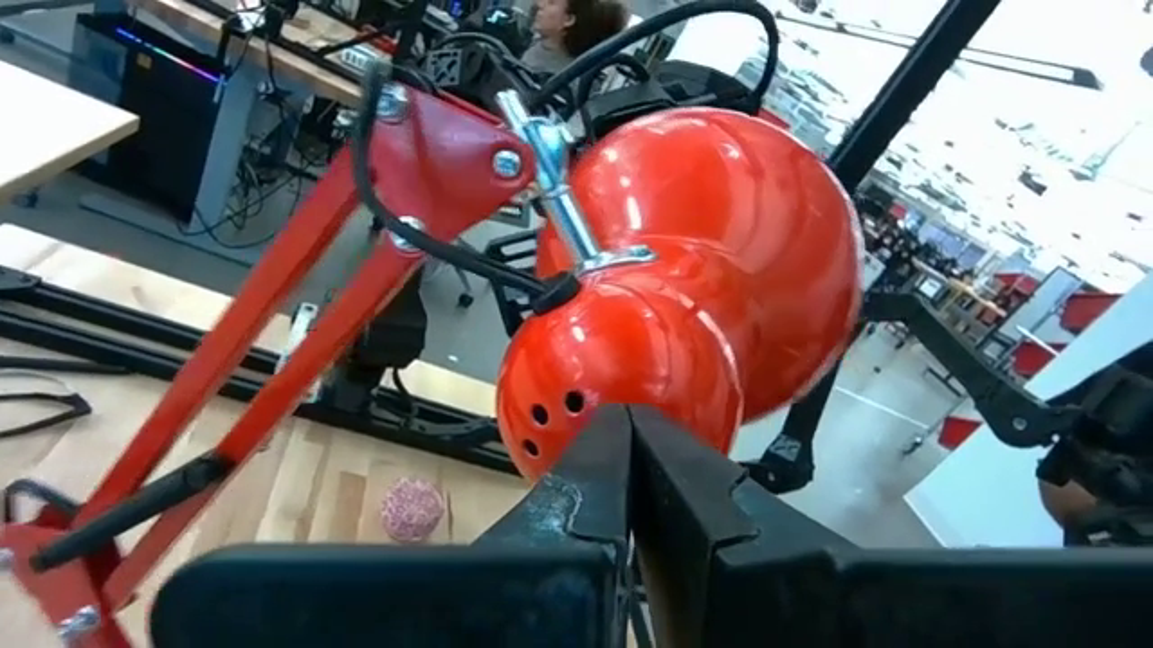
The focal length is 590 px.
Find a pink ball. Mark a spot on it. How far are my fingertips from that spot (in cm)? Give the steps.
Where the fingertips would meet: pixel (634, 430), depth ≈ 11.0 cm
Pink ball: pixel (415, 501), depth ≈ 59.4 cm
Ahead = object depth - fingertip depth = 59.4 - 11.0 = 48.4 cm
Right of the fingertips ≈ -17.8 cm
Down from the fingertips ≈ 15.7 cm
Total distance = √(ahead² + right² + down²) = √(48.4² + (-17.8)² + 15.7²) = 53.9 cm
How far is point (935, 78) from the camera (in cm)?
55.5
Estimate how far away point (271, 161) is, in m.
2.48
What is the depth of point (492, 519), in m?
0.69
